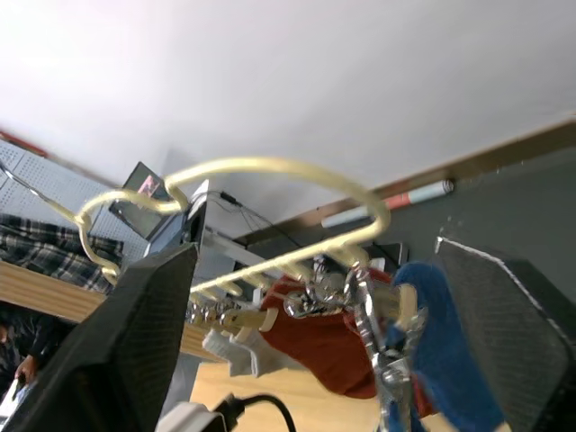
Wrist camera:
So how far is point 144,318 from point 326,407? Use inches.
About 16.5 inches.
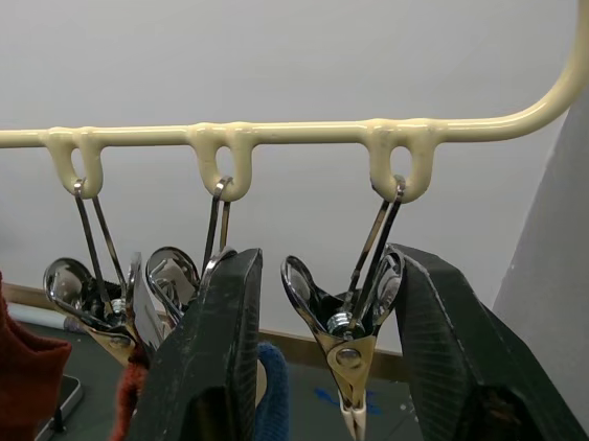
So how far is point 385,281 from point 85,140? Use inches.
About 4.5 inches.
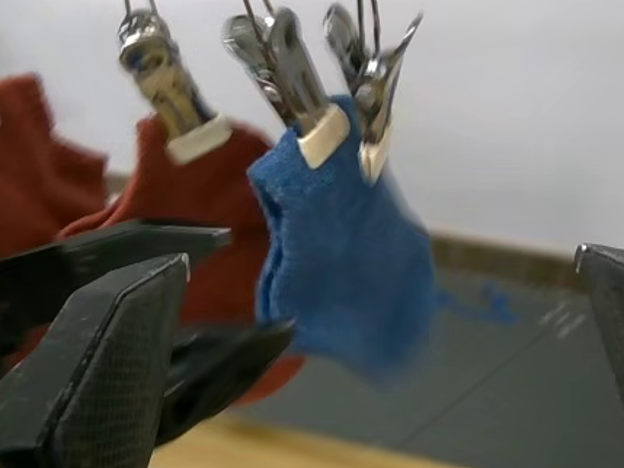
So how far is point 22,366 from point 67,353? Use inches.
About 0.2 inches.
